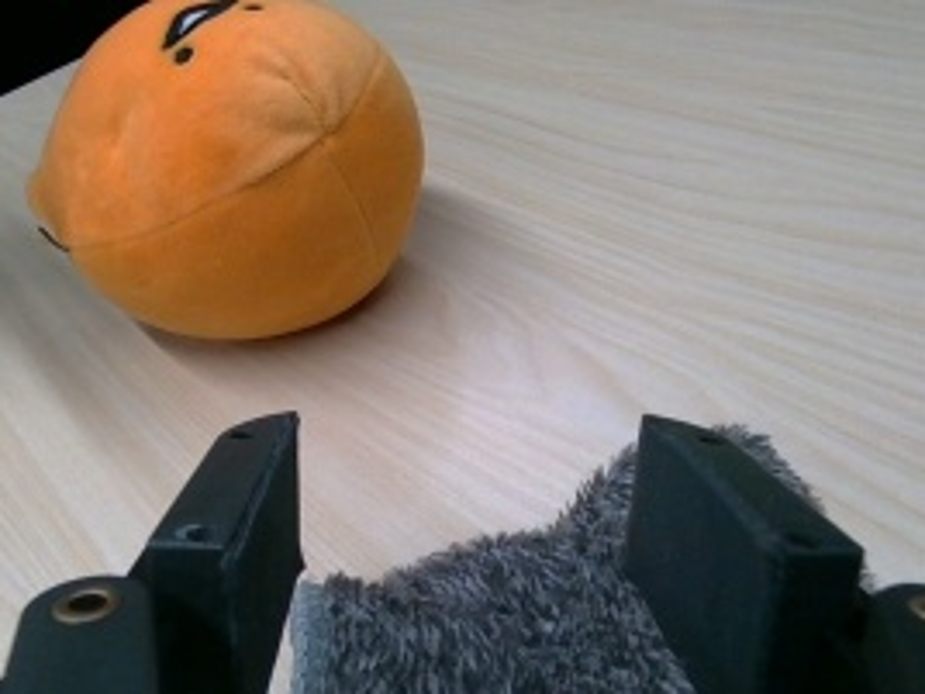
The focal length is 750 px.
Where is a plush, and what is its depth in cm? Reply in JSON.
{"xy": [222, 181], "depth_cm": 21.2}
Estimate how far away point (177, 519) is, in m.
0.077
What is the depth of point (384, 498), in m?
0.216
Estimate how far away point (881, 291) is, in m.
0.231
